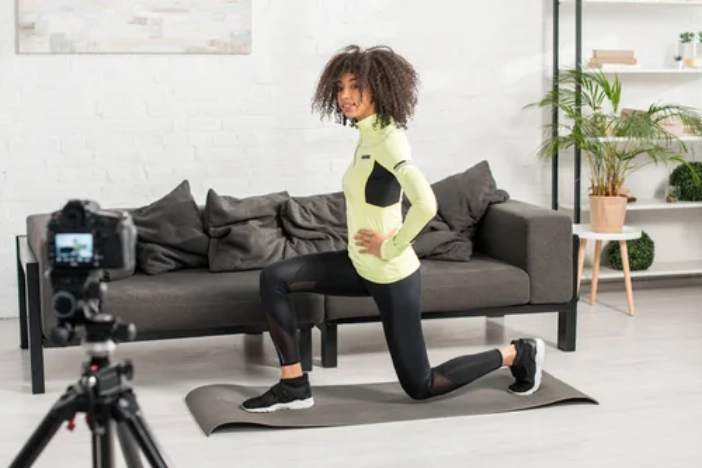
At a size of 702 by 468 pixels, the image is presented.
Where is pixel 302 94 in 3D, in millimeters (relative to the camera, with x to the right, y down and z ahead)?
(-240, -690, 5788)

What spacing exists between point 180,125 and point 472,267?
1.69 meters

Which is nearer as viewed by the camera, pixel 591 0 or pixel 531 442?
pixel 531 442

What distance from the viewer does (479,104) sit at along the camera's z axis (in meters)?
6.07

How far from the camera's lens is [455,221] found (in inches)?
205

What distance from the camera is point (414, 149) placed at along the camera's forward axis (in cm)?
599

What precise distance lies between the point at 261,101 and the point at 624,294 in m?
2.19

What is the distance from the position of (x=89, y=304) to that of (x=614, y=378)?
2.81m

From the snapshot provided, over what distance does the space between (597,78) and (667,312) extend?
3.97ft

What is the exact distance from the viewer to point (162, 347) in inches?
200

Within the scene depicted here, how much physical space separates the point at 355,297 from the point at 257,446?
2.86 feet

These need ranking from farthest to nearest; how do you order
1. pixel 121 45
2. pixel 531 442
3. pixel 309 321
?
pixel 121 45 > pixel 309 321 > pixel 531 442

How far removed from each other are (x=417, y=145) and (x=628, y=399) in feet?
6.96

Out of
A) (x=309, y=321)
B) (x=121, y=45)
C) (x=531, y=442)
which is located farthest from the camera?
(x=121, y=45)

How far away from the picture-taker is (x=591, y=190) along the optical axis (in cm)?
618

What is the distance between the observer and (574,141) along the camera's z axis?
19.0 feet

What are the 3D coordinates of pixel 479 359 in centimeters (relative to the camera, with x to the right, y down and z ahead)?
(46, 45, 418)

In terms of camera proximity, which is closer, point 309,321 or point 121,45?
point 309,321

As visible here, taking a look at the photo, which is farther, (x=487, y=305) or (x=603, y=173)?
(x=603, y=173)

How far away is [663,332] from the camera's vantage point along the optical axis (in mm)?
5371

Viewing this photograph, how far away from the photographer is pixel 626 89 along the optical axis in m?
6.35

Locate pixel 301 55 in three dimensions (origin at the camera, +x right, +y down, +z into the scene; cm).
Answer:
(-25, -88, 577)

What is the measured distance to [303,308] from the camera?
4.54m
